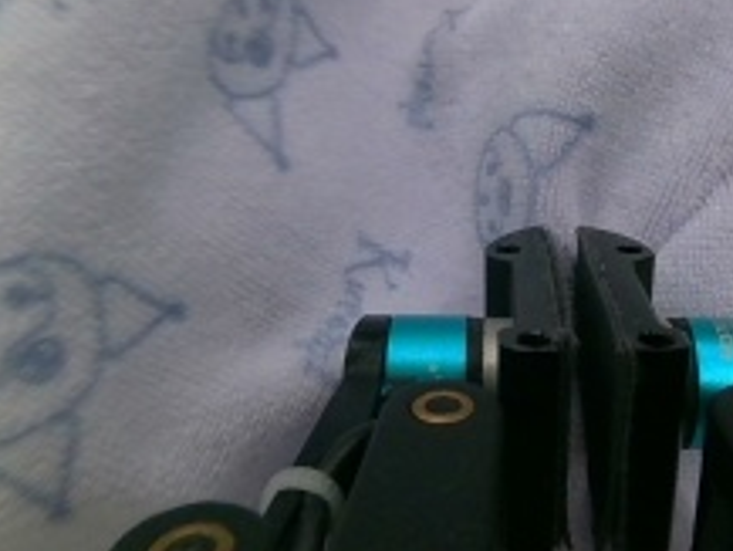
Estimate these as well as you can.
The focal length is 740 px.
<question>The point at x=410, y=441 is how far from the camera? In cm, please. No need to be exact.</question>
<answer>7 cm</answer>
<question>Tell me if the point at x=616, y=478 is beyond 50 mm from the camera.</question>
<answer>yes</answer>
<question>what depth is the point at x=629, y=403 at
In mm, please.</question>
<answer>75 mm</answer>
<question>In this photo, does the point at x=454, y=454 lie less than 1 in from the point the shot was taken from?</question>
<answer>no</answer>
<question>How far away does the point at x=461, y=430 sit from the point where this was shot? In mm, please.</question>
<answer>68 mm</answer>
